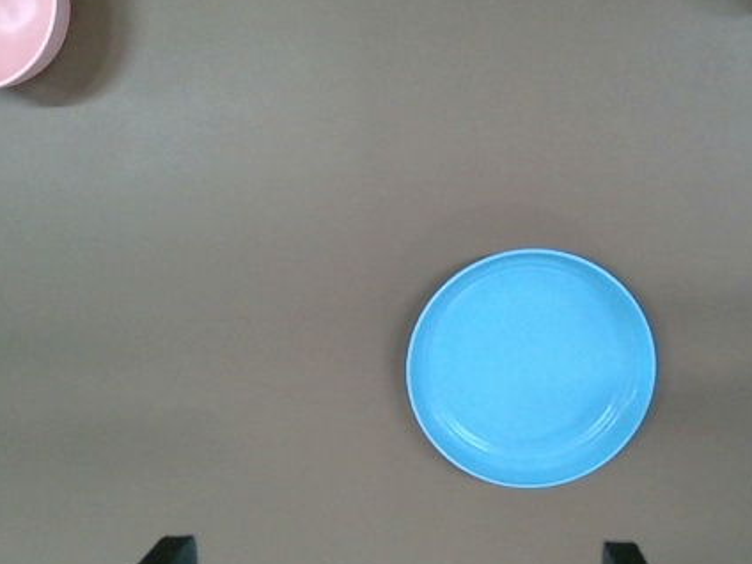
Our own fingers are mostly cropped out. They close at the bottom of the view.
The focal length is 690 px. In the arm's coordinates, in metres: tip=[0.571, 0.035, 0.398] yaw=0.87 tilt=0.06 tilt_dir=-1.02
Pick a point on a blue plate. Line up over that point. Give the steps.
Blue plate: pixel (531, 353)
Going straight down, the gripper lands at: (441, 300)
Offset right in the picture ≈ 0.071 m
Offset up in the picture ≈ -0.047 m
Picture right, in the arm's axes = (cos(yaw), sin(yaw)) = (cos(0.87), sin(0.87)) = (0.645, 0.764)
Picture up, in the arm's axes = (-sin(yaw), cos(yaw)) = (-0.764, 0.645)
Move = offset right · picture right + offset up · picture up = 0.071 · (0.645, 0.764) + (-0.047) · (-0.764, 0.645) = (0.082, 0.024) m
Target = tip + move = (0.571, 0.035) + (0.082, 0.024) = (0.653, 0.059) m
Length of the move = √(0.082² + 0.024²) = 0.085 m
Lined up to begin with (within 0.02 m)? 0.085 ≥ 0.02, so no
